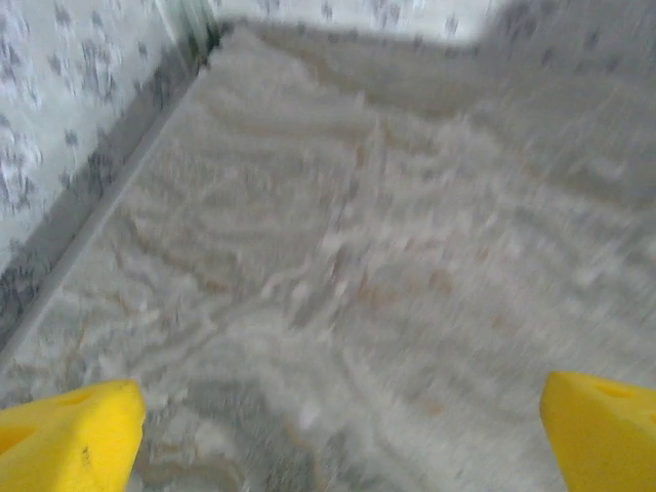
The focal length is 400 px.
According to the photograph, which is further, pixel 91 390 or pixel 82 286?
pixel 82 286

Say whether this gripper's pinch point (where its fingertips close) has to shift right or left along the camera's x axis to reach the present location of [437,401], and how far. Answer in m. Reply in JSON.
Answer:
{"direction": "right", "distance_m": 0.055}

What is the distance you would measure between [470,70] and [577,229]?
0.17 metres

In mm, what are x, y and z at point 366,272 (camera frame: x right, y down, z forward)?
(21, 16, 256)

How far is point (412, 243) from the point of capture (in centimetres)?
26.5

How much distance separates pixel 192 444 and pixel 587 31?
1.377 feet

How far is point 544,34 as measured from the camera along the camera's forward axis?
13.42 inches

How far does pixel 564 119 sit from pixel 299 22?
0.851 feet

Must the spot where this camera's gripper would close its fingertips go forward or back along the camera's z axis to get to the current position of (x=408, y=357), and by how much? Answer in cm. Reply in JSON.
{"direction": "forward", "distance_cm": 13.5}

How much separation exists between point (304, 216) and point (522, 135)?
0.18 metres

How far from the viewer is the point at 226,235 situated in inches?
10.88

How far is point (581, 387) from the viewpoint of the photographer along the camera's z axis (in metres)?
0.08

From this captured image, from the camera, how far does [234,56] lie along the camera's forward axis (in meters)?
0.37

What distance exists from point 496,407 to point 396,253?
10.5cm

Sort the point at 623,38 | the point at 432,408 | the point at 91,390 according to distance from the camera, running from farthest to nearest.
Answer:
the point at 623,38, the point at 432,408, the point at 91,390

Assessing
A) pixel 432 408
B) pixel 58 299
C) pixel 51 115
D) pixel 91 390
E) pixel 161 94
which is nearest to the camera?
pixel 91 390

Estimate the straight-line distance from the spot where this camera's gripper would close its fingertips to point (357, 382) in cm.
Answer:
13.7

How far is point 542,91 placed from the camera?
0.33 metres

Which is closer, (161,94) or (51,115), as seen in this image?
(51,115)

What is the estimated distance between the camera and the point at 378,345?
233 mm

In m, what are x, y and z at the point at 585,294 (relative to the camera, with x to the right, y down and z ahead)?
(0.152, 0.029, 0.240)

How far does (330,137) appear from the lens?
0.32m

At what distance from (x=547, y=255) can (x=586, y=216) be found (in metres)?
0.04

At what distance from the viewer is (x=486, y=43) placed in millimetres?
361

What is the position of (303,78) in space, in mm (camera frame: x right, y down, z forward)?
(-26, -148, 353)

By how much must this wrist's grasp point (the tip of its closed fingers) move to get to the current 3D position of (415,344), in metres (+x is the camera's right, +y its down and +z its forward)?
(0.046, 0.022, 0.139)

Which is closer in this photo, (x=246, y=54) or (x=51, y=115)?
(x=51, y=115)
